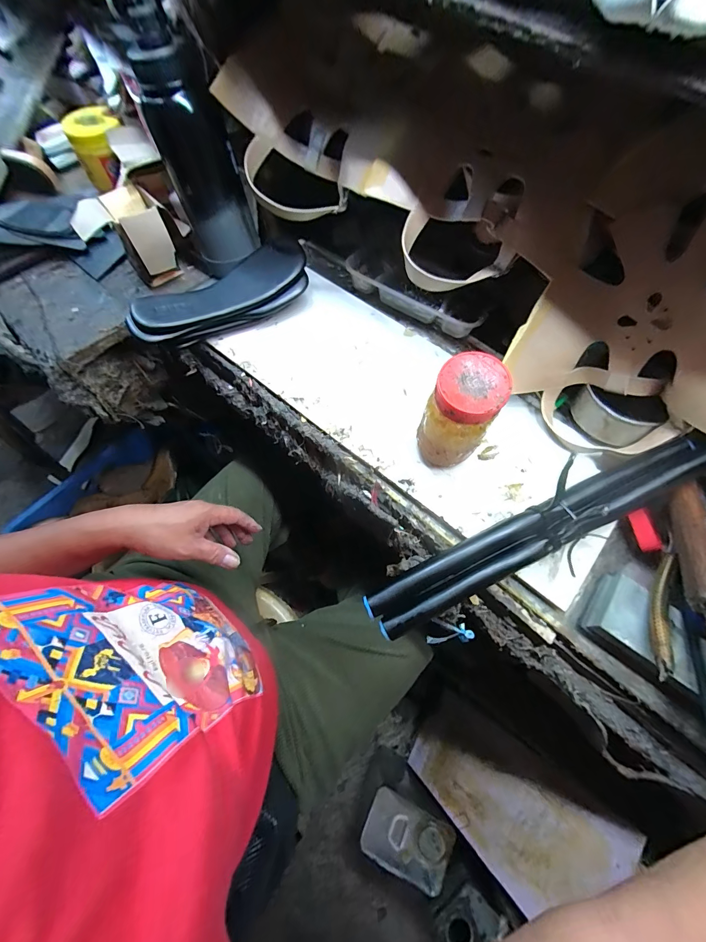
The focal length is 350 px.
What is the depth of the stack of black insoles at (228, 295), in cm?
49.5
